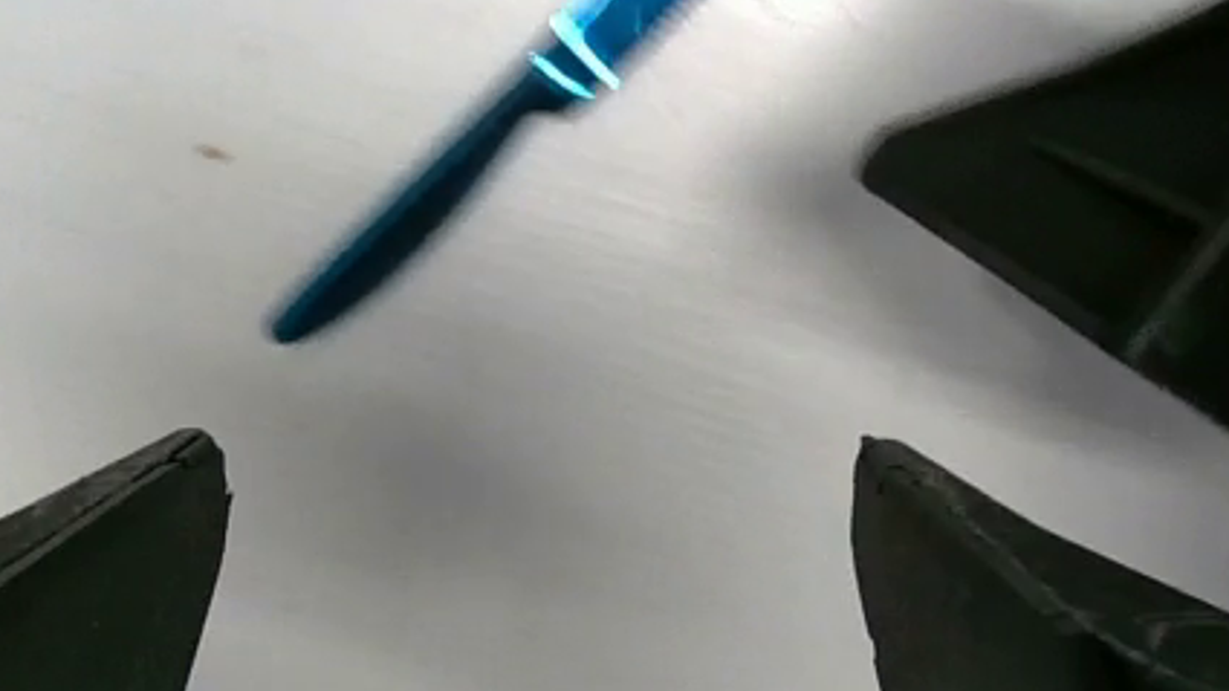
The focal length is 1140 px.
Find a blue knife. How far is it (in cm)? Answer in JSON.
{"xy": [568, 59], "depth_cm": 30.0}
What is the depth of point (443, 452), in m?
0.327
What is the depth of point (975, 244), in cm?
19.9
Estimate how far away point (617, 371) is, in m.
0.320
